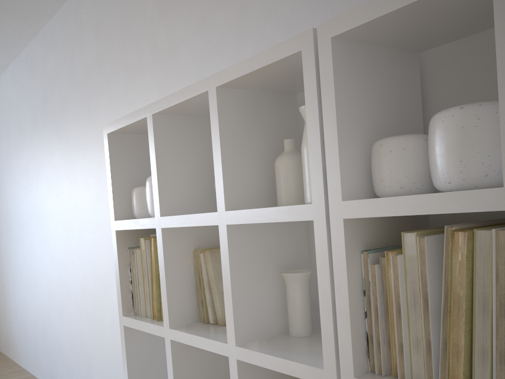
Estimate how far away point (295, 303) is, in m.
1.605
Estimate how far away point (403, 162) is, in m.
1.137
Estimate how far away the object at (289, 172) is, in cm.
159.5
